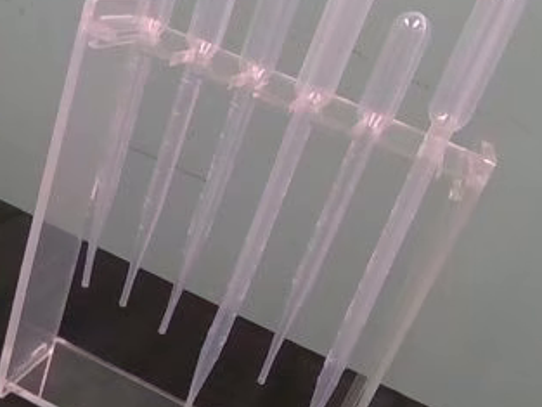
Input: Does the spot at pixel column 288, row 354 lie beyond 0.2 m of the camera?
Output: Yes
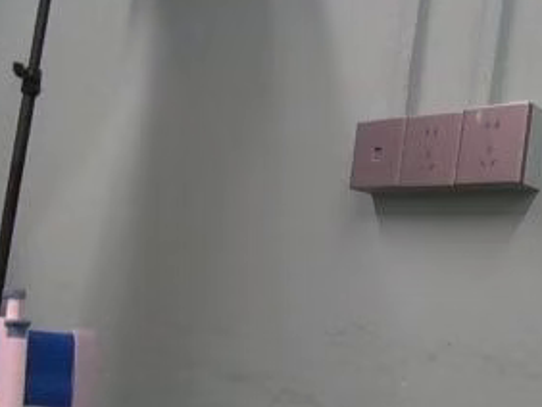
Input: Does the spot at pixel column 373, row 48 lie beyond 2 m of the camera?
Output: No
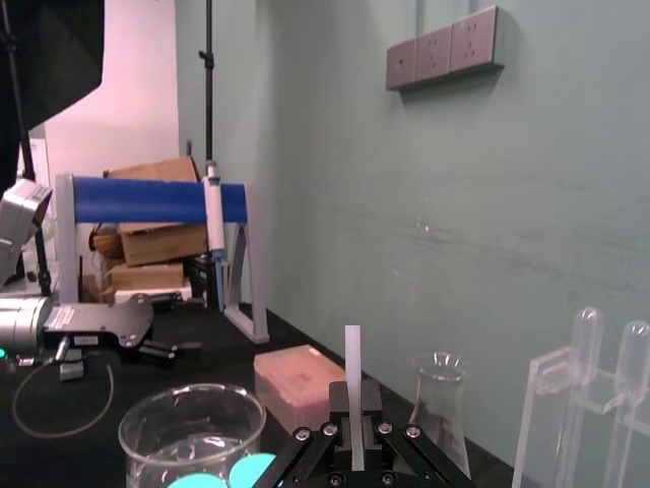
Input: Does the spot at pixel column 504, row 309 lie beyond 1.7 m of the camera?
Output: No
